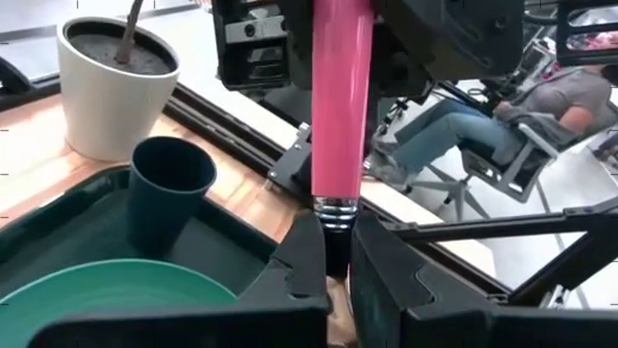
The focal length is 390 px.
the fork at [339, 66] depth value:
9.9cm
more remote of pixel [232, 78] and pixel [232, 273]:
pixel [232, 273]
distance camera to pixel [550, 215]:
49.3cm
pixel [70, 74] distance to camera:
40.6cm
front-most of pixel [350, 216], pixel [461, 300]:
pixel [461, 300]
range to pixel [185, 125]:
60.8cm
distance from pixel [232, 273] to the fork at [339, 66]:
37.9cm
